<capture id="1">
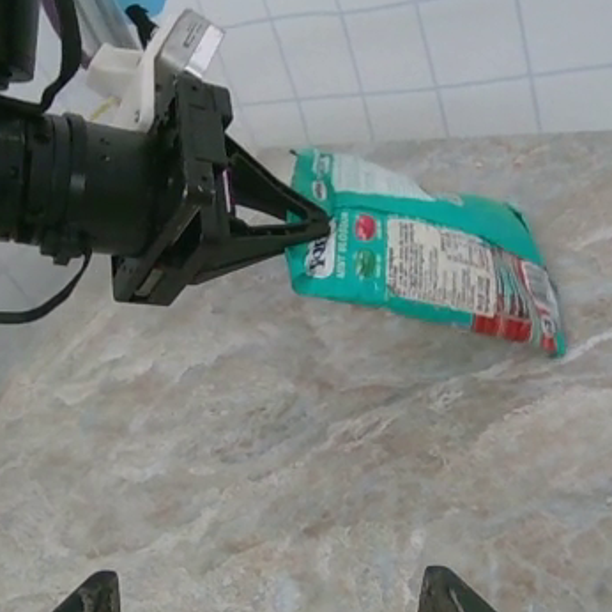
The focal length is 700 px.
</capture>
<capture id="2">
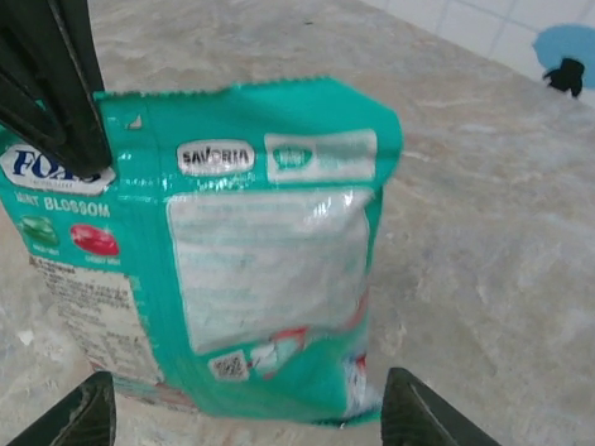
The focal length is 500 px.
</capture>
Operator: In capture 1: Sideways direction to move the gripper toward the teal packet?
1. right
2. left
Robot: 1. right
